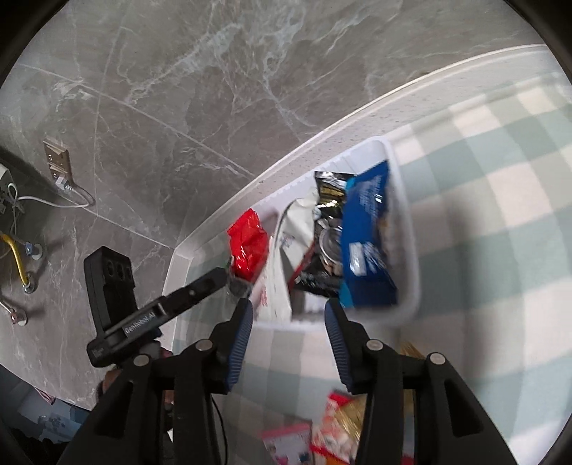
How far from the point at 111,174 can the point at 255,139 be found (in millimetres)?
326

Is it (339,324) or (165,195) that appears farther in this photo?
(165,195)

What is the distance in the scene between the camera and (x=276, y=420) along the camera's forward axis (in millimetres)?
194

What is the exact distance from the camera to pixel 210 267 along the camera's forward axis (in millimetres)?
487

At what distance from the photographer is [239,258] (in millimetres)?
287

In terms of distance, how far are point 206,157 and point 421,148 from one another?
11.53 inches

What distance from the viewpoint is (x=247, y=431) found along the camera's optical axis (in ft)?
0.702

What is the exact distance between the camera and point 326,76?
0.570ft

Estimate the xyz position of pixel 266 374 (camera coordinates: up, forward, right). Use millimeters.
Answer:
(-160, 236, -25)

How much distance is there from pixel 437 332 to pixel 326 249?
126 millimetres

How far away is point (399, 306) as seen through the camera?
0.136 m

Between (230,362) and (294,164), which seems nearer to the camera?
(230,362)

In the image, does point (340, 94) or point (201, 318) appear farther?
point (201, 318)

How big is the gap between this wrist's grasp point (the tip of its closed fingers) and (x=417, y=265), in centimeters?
9.5

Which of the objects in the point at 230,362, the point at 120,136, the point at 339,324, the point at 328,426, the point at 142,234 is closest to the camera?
the point at 230,362

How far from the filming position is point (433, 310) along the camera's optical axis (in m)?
0.135

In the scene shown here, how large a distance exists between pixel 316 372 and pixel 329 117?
28.1cm

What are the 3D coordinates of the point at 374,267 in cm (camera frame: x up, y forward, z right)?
(-1.7, 16.1, 6.9)

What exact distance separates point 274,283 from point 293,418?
15.6 centimetres

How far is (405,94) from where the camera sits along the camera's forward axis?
161mm

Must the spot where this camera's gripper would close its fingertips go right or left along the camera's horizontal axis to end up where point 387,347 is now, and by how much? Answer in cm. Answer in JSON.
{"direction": "right", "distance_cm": 3.8}

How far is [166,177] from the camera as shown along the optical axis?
338mm

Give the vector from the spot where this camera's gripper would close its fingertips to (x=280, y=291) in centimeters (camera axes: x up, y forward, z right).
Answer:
(-1.1, 9.1, -0.7)

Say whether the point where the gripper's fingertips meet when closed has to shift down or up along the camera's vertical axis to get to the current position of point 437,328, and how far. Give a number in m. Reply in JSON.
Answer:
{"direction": "down", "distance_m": 0.026}

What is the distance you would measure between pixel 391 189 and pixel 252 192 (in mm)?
231

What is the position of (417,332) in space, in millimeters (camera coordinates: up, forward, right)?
(-67, 138, 102)

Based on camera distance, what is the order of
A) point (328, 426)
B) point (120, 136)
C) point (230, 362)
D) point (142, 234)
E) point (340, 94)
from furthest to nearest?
point (142, 234) > point (120, 136) > point (340, 94) > point (328, 426) > point (230, 362)
